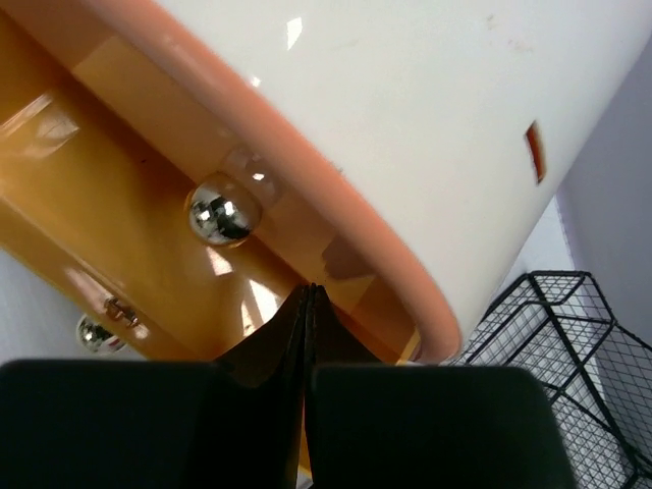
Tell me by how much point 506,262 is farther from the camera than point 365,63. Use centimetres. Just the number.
4.3
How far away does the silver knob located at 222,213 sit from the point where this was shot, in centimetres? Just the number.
11.6
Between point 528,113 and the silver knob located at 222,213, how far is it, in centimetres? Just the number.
9.4
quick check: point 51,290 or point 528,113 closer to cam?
point 528,113
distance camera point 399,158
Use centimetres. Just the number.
9.3
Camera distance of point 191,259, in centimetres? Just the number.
21.3
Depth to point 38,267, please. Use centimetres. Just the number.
16.6
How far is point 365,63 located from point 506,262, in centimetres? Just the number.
8.0
